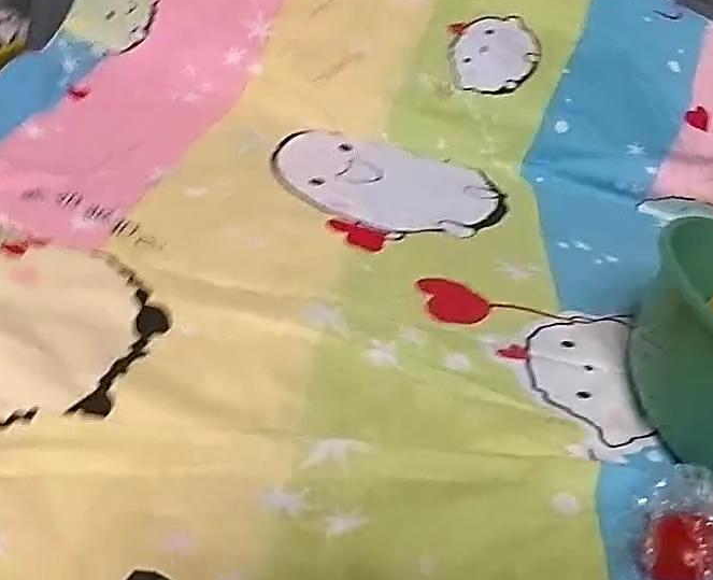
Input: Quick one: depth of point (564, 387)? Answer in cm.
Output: 30.5 centimeters
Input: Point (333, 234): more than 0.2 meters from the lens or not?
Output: yes
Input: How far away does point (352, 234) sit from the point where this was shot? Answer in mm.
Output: 386 millimeters
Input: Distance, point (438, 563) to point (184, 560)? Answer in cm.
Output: 8.6 centimeters
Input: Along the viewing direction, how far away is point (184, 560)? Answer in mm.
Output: 195 millimeters
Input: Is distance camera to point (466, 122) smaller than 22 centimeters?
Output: no
